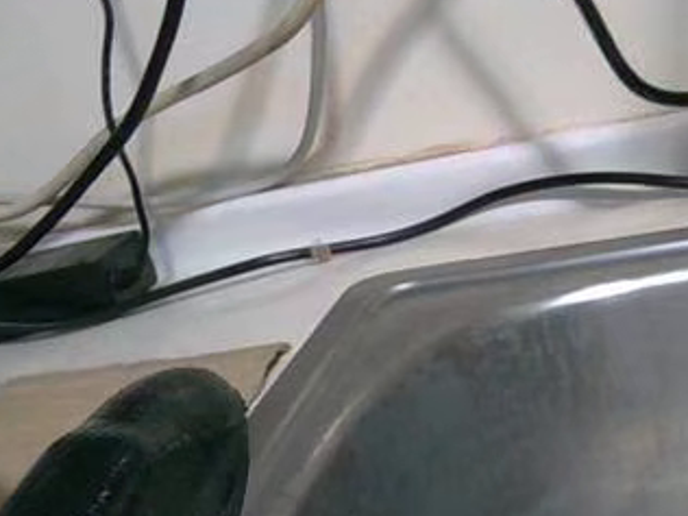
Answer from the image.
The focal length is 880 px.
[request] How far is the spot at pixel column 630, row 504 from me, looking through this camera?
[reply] 14.2 inches from the camera.
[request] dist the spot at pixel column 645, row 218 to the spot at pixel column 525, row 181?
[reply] Somewhere around 2.7 inches.
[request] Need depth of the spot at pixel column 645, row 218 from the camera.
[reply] The spot at pixel column 645, row 218 sits about 15.3 inches away.
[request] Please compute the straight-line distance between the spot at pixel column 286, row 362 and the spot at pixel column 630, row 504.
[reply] About 6.3 inches apart.
